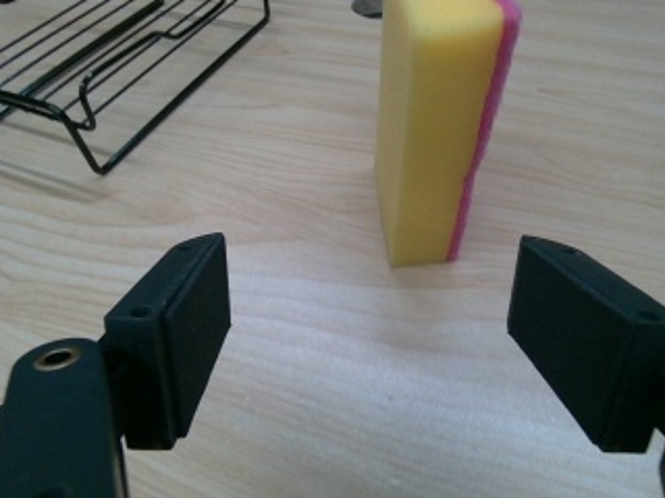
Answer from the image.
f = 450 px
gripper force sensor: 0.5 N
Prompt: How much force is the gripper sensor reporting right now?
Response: 0.5 N

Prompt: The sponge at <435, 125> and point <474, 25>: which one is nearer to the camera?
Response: Point <474, 25>.

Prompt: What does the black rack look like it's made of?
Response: Metal wire, probably coated or painted.

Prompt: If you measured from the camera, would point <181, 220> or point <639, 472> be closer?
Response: Point <639, 472>.

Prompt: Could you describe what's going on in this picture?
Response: Two dark gripper jaws are open over a light wood-grain surface. A yellow sponge with a pink side stands upright beyond them, and part of a black wire rack is at the upper left. A small part of a dark grey object shows at the top edge.

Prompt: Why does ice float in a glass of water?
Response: Ice floats because it is less dense than liquid water.

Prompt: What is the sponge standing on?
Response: The sponge is standing on a pale surface with a wood-grain pattern.

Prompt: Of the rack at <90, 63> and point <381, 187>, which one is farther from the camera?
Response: The rack at <90, 63>.

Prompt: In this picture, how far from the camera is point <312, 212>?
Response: Around 22.8 cm.

